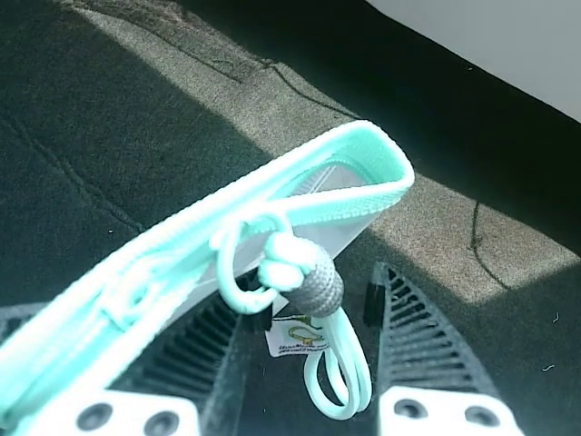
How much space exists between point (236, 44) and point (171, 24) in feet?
0.218

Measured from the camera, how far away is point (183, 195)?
34.1 centimetres

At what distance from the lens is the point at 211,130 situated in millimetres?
360

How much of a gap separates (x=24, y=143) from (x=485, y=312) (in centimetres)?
40.4

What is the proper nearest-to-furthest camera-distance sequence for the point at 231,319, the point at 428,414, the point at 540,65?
the point at 428,414
the point at 231,319
the point at 540,65

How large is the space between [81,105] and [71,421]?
0.362 meters

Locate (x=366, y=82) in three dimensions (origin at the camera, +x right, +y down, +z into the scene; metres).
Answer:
(0.060, -0.124, 0.374)

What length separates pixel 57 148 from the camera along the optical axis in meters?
0.352

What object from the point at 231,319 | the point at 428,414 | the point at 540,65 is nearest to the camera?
the point at 428,414

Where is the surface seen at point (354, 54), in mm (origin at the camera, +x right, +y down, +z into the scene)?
(50, -153, 382)

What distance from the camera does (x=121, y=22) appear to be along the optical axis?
1.290 ft

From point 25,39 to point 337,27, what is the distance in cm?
29.5

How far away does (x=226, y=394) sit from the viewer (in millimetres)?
90

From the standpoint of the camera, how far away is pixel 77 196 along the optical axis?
13.36 inches

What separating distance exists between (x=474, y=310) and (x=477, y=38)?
0.696ft

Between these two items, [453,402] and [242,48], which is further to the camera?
[242,48]

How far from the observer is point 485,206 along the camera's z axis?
13.26 inches

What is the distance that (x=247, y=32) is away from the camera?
39.2 cm

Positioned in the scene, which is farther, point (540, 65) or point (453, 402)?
point (540, 65)

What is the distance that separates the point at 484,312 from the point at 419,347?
248 millimetres

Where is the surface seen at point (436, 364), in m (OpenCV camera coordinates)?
(0.029, 0.031, 0.088)

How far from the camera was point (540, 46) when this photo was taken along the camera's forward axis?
0.979 feet
